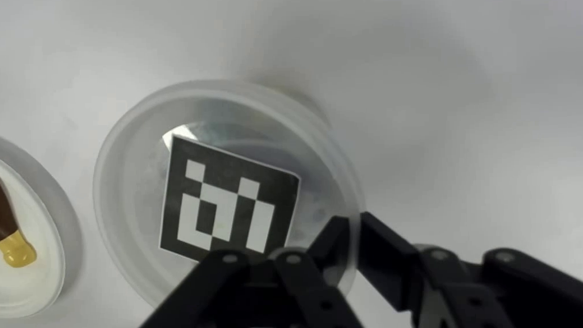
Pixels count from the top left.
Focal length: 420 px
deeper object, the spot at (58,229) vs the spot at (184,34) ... the spot at (58,229)
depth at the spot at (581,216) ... 0.24 metres
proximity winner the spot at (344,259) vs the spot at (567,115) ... the spot at (344,259)
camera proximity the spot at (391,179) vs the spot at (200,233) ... the spot at (200,233)
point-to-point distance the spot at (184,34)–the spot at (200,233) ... 0.12 metres
